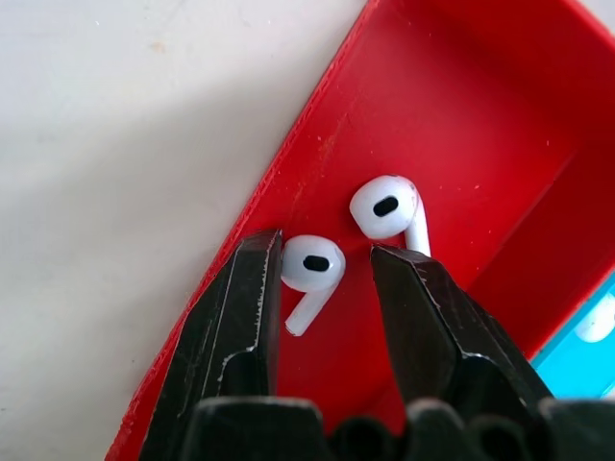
point column 500, row 336 camera depth (centimetres): 6.6
point column 365, row 95 camera depth (centimetres): 9.2
point column 443, row 120 camera depth (centimetres): 9.7
point column 556, row 103 camera depth (centimetres): 9.6
point column 304, row 16 camera depth (centimetres): 8.7
